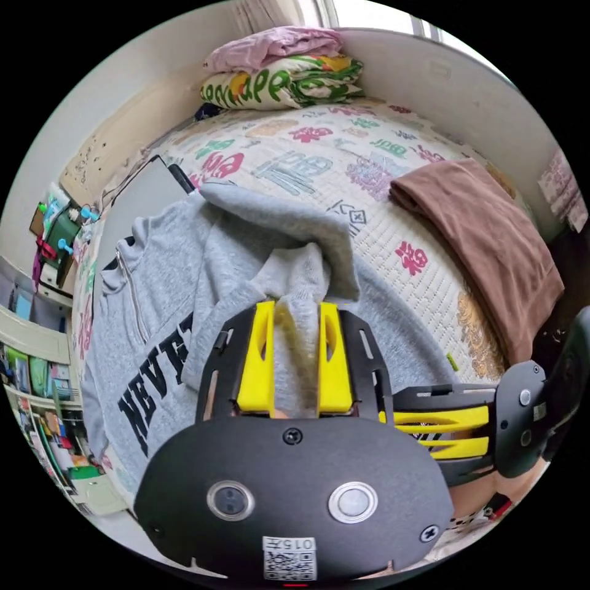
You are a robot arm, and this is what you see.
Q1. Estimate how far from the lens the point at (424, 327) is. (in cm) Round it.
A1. 24 centimeters

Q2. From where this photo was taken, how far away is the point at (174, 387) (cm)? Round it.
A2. 26 centimeters

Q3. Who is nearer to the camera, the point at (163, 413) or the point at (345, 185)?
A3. the point at (163, 413)

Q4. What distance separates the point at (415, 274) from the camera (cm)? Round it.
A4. 28 centimeters

